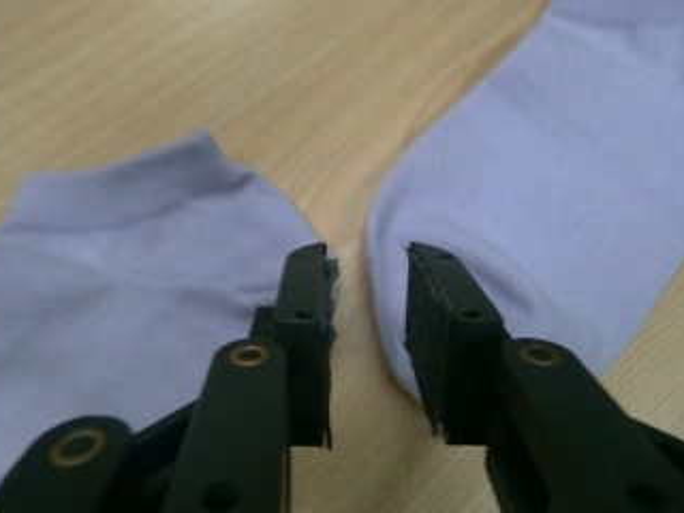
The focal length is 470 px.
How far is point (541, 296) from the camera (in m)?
0.115
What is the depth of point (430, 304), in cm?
8.2
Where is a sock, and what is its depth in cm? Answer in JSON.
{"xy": [571, 178], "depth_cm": 13.6}
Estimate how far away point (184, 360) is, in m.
0.100
